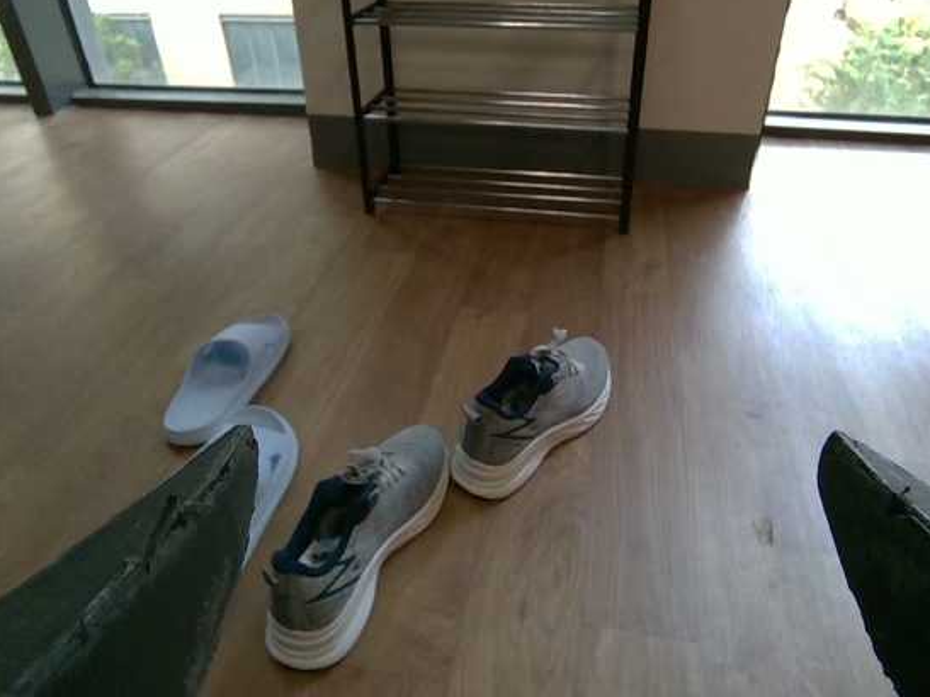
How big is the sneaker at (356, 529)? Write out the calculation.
True size ~ 26.0 cm
Endpoints: (276, 659), (422, 426)
Size in the image = sqrt((422 - 276)**2 + (659 - 426)**2) = 275 px
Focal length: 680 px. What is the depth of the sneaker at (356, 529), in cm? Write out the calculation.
Distance from the camera = focal length * true size / size in the image = 680 * 26.0 / 275 = 64.3 cm
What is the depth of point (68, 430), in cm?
83.4
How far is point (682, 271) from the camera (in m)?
1.125
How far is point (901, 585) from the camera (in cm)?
8.2
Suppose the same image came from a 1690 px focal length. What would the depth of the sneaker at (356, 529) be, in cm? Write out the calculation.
Distance from the camera = focal length * true size / size in the image = 1690 * 26.0 / 275 = 159.8 cm
